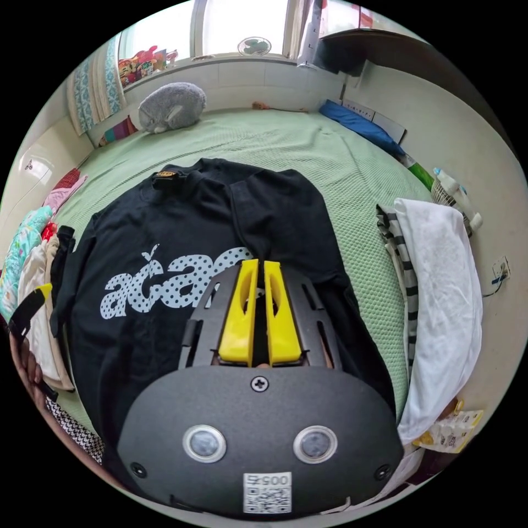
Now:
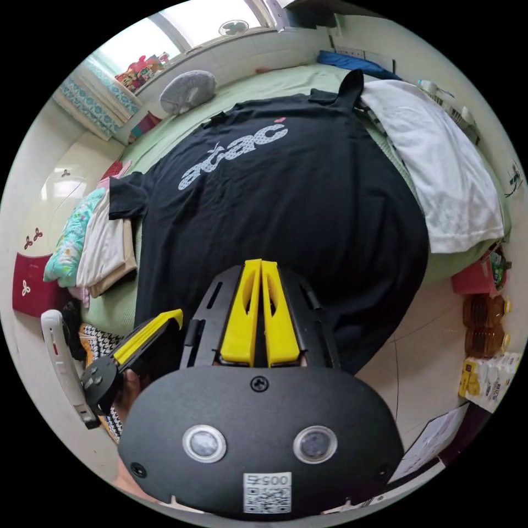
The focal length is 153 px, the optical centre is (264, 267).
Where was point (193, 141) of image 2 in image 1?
[133, 209]
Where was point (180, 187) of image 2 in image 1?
[103, 310]
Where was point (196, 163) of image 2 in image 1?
[124, 268]
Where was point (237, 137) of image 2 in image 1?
[189, 247]
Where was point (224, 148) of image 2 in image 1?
[164, 267]
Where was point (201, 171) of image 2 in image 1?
[128, 303]
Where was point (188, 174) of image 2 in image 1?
[113, 290]
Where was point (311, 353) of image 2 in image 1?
on the gripper
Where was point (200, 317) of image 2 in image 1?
on the gripper
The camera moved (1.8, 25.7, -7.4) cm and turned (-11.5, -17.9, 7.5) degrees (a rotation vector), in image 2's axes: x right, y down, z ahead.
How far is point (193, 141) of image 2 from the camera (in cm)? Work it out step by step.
Match in image 1: (133, 209)
Lens distortion: too large to triangulate
Depth by eye ≈ 35.5 cm
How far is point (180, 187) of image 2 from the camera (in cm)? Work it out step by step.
Match in image 1: (103, 310)
Lens distortion: too large to triangulate
Depth by eye ≈ 31.6 cm
